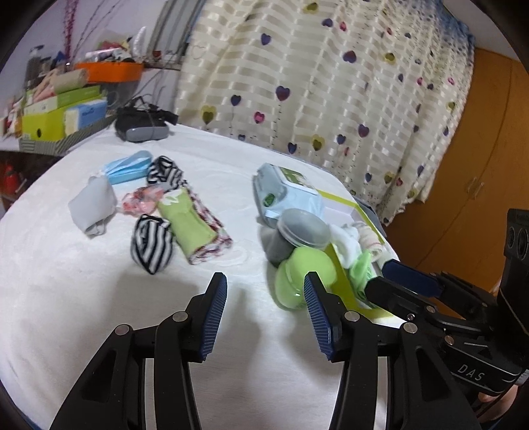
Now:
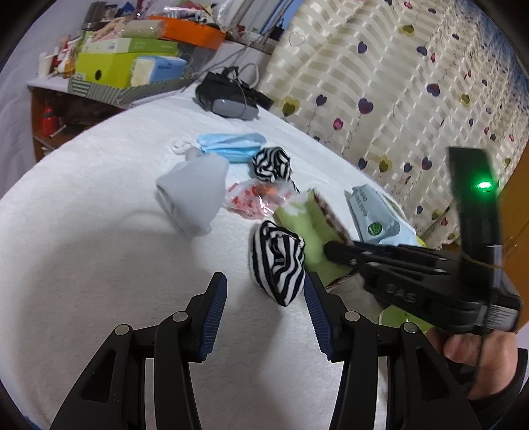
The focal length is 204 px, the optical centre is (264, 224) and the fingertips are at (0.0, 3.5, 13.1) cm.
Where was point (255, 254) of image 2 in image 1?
[132, 239]
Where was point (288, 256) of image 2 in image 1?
[150, 235]
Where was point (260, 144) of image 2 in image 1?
[149, 158]
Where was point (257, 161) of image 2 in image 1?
[148, 172]
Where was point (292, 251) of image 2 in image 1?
[153, 231]
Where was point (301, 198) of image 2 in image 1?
[176, 192]
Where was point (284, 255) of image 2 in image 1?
[147, 235]
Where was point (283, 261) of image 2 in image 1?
[147, 239]
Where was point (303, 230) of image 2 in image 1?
[172, 214]
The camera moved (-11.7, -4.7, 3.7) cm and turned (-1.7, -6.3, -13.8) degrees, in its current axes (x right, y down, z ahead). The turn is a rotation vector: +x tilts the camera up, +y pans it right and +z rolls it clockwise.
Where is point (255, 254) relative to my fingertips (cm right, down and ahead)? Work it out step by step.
Same point in image 1: (132, 239)
Lens distortion: too large to triangulate
Depth ≈ 17.1 cm
Right of the camera = (x - centre x) * depth / focal length = (255 - 264) * 17.1 / 204 = -0.8 cm
Down from the camera = (y - centre y) * depth / focal length = (254 - 224) * 17.1 / 204 = 2.5 cm
Offset = (right, down, depth) - fingertips = (-0.8, 2.5, 17.1) - (0.0, 3.5, 13.1) = (-0.8, -1.0, 4.0) cm
Between the fingers? no
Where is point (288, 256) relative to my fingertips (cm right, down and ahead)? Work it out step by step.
Same point in image 1: (150, 235)
Lens distortion: too large to triangulate
Depth ≈ 16.6 cm
Right of the camera = (x - centre x) * depth / focal length = (288 - 264) * 16.6 / 204 = 2.0 cm
Down from the camera = (y - centre y) * depth / focal length = (256 - 224) * 16.6 / 204 = 2.6 cm
Offset = (right, down, depth) - fingertips = (2.0, 2.6, 16.6) - (0.0, 3.5, 13.1) = (2.0, -0.9, 3.5) cm
Between the fingers? no
